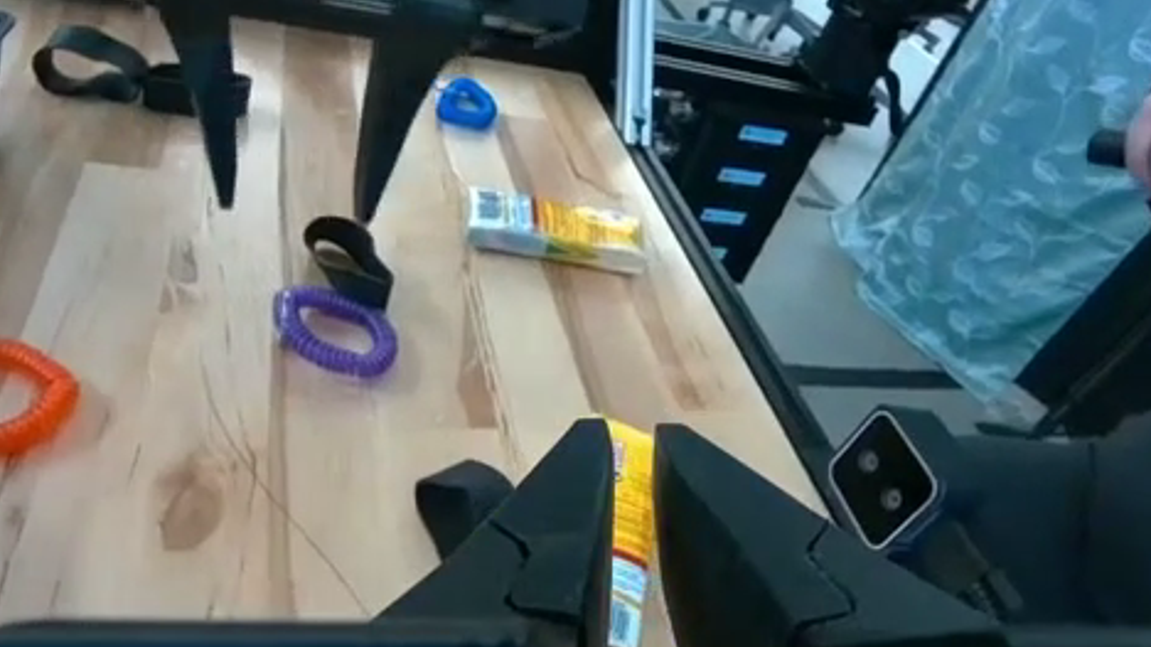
**Which half, top or bottom, does the purple coil occupy after the frame is given a three-quarter turn clockwise?**
bottom

**Would it be wrong to say the purple coil is in the right half of the picture?**
yes

